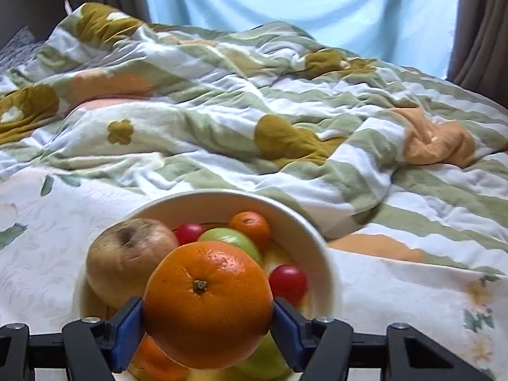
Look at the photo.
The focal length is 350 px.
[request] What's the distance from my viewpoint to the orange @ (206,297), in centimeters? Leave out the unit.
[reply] 11.6
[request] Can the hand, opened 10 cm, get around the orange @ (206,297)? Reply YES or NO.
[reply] YES
